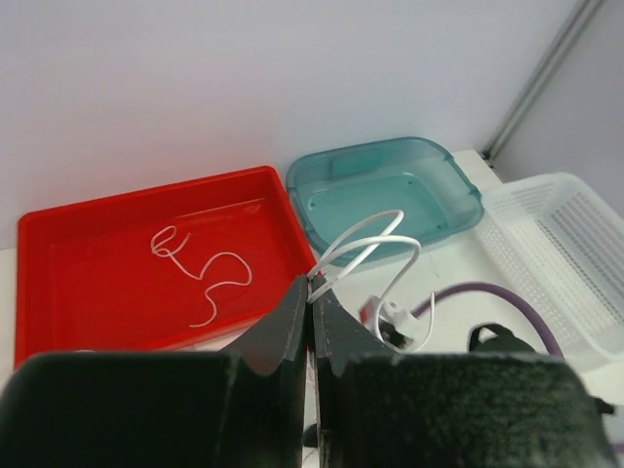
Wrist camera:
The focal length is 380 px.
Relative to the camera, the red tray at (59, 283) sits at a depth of 64.4 cm.
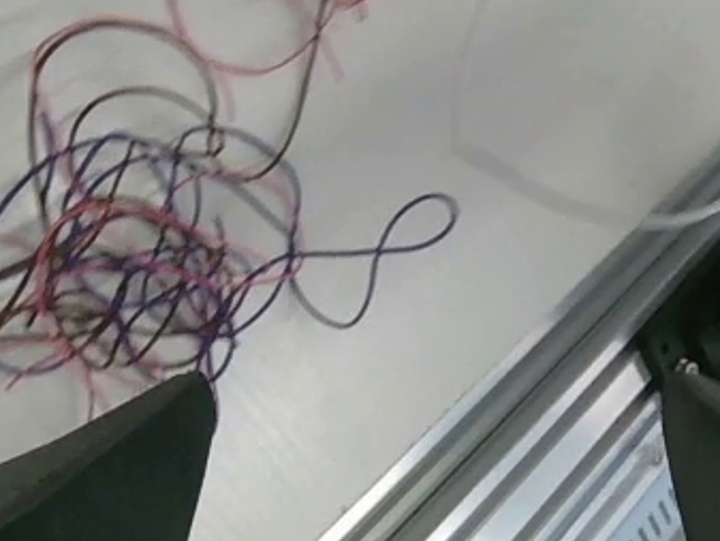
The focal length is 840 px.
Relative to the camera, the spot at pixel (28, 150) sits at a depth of 30.7 cm.
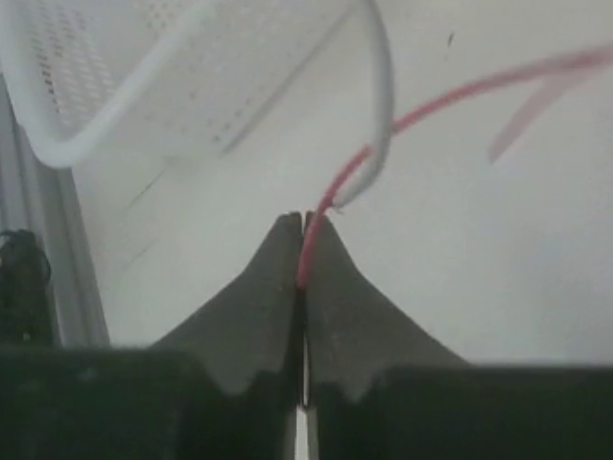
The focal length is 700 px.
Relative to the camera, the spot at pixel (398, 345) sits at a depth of 8.4 cm.
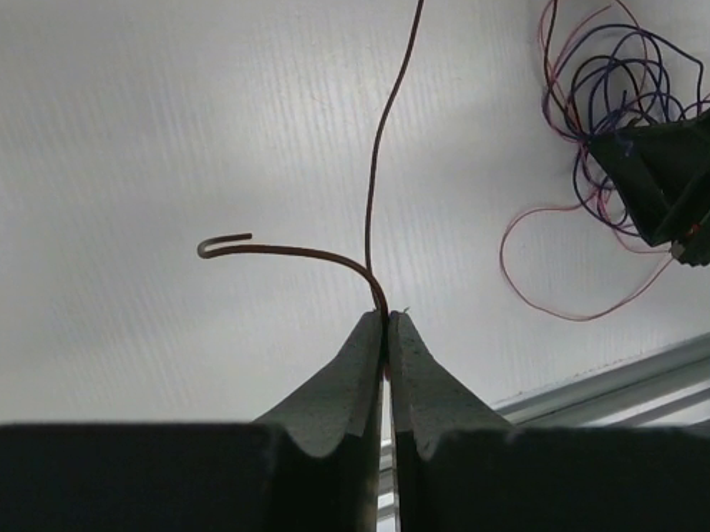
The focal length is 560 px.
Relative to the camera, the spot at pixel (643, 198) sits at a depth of 29.4 cm.
